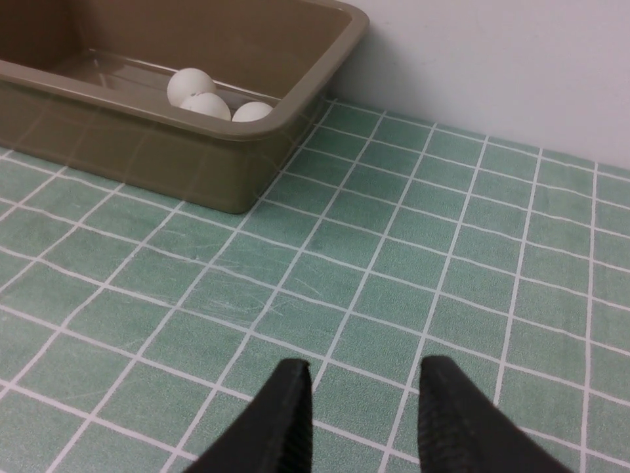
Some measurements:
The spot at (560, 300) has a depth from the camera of 15.3 in.
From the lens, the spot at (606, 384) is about 13.3 in away.
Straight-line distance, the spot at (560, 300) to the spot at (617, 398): 3.0 in.
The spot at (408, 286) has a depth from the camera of 15.3 in.
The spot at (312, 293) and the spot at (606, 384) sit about 7.2 in from each other.
